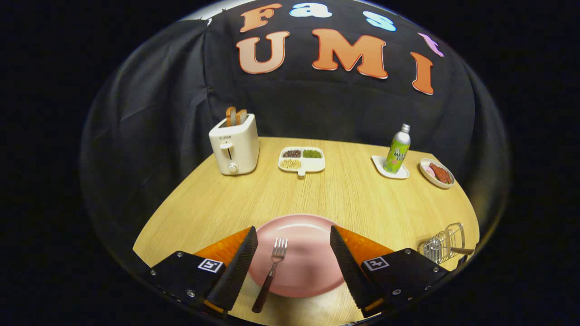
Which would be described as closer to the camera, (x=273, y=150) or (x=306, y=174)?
(x=306, y=174)

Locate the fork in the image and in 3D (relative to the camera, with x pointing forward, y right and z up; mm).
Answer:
(271, 271), at (209, -41, -219)

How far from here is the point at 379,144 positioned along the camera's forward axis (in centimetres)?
72.0

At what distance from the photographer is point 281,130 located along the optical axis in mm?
832

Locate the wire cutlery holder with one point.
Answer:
[444,246]

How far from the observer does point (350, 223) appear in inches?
12.29

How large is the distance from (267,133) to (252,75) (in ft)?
1.371

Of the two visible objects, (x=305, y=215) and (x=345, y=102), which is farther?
(x=345, y=102)

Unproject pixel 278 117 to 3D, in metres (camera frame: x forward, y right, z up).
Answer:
(0.785, -0.084, 0.329)

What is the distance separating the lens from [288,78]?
2.007 feet

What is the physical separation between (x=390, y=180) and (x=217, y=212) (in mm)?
551

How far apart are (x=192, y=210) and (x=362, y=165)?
1.964ft

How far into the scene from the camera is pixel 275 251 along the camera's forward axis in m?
0.251

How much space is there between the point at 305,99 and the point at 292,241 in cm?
70.3

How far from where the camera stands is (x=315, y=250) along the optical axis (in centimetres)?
25.4

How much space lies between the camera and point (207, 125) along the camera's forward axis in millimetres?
793

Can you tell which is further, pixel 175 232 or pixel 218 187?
pixel 218 187

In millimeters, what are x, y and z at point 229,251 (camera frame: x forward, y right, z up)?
(90, -49, -73)

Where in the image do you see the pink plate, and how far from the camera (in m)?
(308,267), 0.221 m

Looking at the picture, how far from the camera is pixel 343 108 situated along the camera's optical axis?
65.5cm
